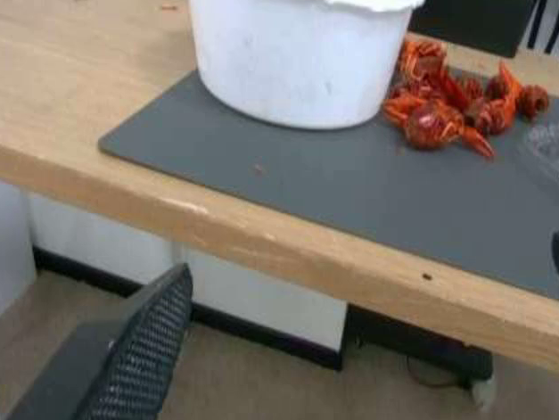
<question>What distance separates the surface at (472, 418) from the camera? (in centimetres) Digits only.</question>
<answer>114.0</answer>
<question>what is distance of the surface at (41, 68) to the camera
(in centimetres) Digits only.</question>
<answer>40.1</answer>
<question>Has the surface at (195, 381) got more than 200 centimetres of space between it and the camera? Yes or no?</question>
<answer>No</answer>
<question>Is the surface at (386, 367) at less than 200 centimetres from the camera? Yes or no?</question>
<answer>Yes</answer>
